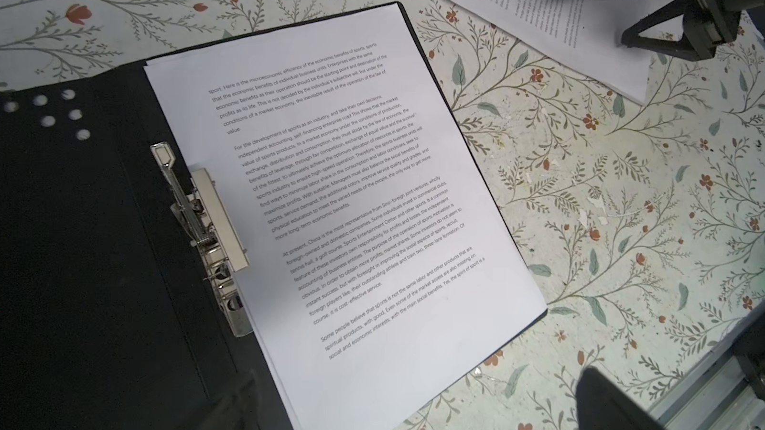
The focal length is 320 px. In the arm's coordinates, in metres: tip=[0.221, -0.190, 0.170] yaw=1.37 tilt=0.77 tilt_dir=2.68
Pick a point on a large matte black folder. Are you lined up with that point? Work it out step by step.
Large matte black folder: pixel (57, 263)
Going straight down, the gripper lands at: (361, 336)
Error right in the image: about -0.193 m
Error up in the image: about 0.045 m
Image right, in the arm's axes = (cos(yaw), sin(yaw)) = (cos(1.37), sin(1.37)) = (0.199, 0.980)
Image up, in the arm's axes = (-sin(yaw), cos(yaw)) = (-0.980, 0.199)
Move = error right * image right + error up * image up = -0.193 * (0.199, 0.980) + 0.045 * (-0.980, 0.199) = (-0.083, -0.180) m
New position = tip + move = (0.221, -0.190) + (-0.083, -0.180) = (0.138, -0.370) m
Distance to move = sqrt((-0.083)^2 + (-0.180)^2) = 0.198 m
Lined up (within 0.02 m)? 0.198 >= 0.02, so no
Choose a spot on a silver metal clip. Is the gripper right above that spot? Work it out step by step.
Silver metal clip: pixel (210, 225)
Going straight down, the gripper lands at: (361, 336)
Error right in the image: about -0.104 m
Error up in the image: about 0.070 m
Image right, in the arm's axes = (cos(yaw), sin(yaw)) = (cos(1.37), sin(1.37)) = (0.199, 0.980)
Image up, in the arm's axes = (-sin(yaw), cos(yaw)) = (-0.980, 0.199)
Move = error right * image right + error up * image up = -0.104 * (0.199, 0.980) + 0.070 * (-0.980, 0.199) = (-0.089, -0.088) m
New position = tip + move = (0.221, -0.190) + (-0.089, -0.088) = (0.132, -0.278) m
Distance to move = sqrt((-0.089)^2 + (-0.088)^2) = 0.125 m
Lined up (within 0.02 m)? 0.125 >= 0.02, so no
